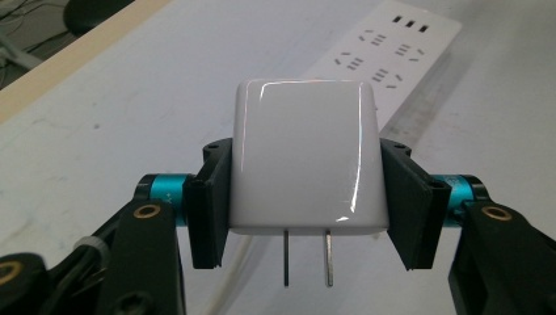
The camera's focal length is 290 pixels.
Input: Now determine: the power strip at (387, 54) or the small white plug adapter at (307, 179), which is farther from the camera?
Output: the power strip
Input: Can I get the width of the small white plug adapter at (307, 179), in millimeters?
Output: 51 mm
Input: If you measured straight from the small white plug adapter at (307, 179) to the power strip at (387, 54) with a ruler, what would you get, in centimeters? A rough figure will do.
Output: 22 cm
